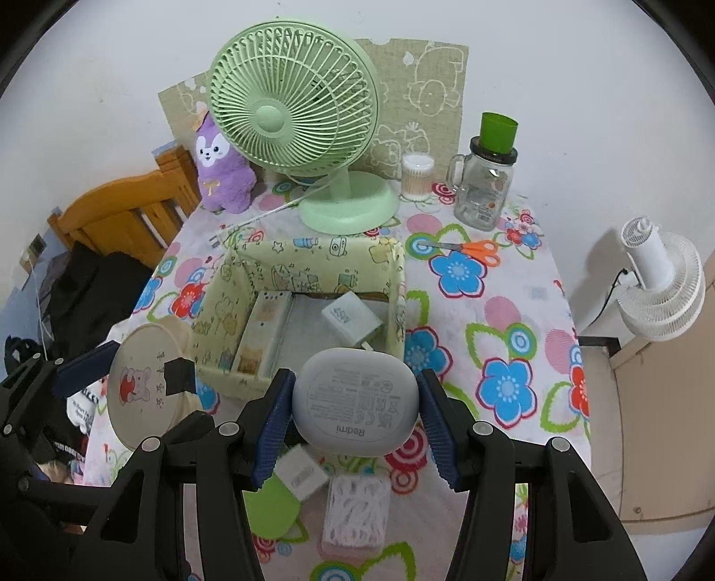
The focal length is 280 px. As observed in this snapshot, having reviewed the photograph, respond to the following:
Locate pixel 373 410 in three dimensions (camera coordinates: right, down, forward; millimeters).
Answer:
(7, 40, 100)

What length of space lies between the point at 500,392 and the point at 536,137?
0.457 metres

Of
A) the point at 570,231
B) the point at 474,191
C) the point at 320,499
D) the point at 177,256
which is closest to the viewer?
the point at 320,499

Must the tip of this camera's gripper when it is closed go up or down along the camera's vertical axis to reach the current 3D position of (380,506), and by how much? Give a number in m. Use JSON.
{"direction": "down", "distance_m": 0.147}

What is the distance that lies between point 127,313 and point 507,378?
37.94 inches

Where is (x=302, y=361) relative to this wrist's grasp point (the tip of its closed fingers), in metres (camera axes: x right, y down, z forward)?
(-0.060, 0.026, 0.171)

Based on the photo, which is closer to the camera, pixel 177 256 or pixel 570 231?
pixel 177 256

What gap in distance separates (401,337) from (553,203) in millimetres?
541

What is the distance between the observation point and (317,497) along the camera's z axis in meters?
0.224

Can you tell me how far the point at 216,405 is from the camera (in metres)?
0.283

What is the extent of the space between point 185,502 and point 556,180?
816 millimetres

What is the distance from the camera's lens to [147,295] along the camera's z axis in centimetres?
39.2

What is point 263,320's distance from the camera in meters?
0.310

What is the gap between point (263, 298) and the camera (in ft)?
1.078

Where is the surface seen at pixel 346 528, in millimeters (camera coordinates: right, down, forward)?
(-8, 204, 191)

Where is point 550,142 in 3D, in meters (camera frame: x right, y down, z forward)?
(0.371, -0.311, 0.354)

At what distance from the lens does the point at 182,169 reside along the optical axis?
45.8cm

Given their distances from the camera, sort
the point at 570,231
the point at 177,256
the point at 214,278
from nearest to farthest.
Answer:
the point at 214,278 → the point at 177,256 → the point at 570,231

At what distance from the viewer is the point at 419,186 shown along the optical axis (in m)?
0.429

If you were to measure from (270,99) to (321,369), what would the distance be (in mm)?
264

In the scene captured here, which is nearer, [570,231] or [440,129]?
[440,129]

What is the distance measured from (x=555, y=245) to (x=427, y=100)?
1.569ft

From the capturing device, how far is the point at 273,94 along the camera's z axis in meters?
0.203

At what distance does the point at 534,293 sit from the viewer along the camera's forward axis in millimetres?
331

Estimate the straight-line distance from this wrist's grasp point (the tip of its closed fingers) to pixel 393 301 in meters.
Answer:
0.123

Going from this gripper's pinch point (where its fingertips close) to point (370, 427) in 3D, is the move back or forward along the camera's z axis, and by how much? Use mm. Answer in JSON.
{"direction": "back", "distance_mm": 31}
